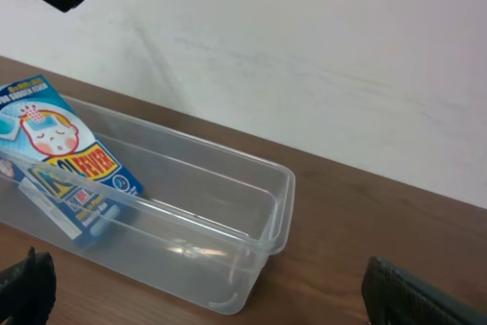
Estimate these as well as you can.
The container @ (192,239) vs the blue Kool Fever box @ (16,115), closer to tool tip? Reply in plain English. The container sits closer.
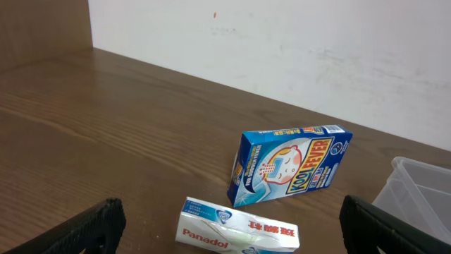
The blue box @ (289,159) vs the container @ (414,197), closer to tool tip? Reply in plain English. The blue box sits closer.
